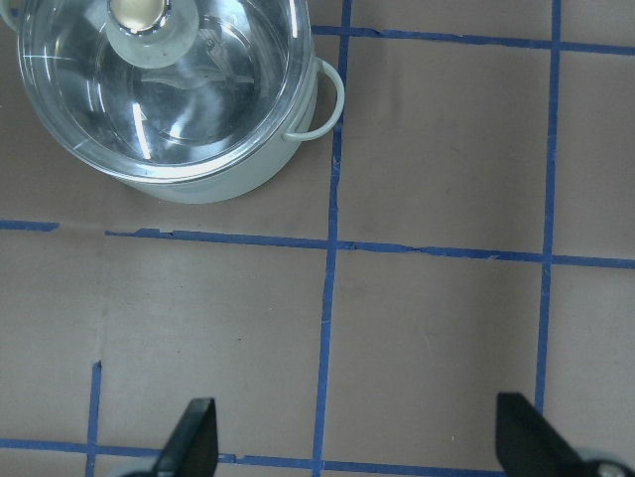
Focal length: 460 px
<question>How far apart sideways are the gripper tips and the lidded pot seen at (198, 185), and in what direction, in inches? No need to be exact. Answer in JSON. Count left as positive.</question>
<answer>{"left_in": 5}</answer>
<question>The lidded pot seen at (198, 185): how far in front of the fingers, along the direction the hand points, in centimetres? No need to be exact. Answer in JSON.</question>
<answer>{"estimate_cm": 25}</answer>
